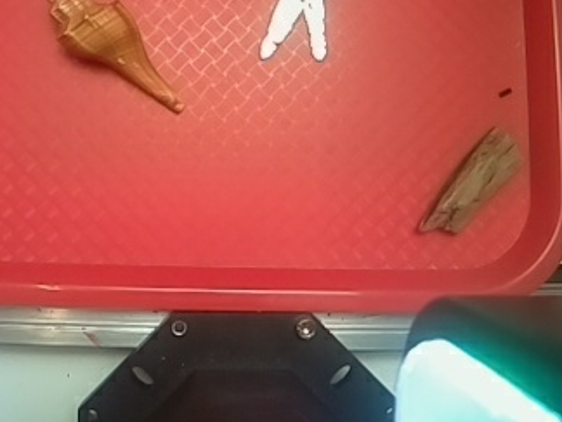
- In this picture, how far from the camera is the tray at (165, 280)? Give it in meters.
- Approximately 0.283 m.
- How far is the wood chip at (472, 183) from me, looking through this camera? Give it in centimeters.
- The camera is 30.9 cm from the wood chip at (472, 183).
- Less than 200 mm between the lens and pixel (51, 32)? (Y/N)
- N
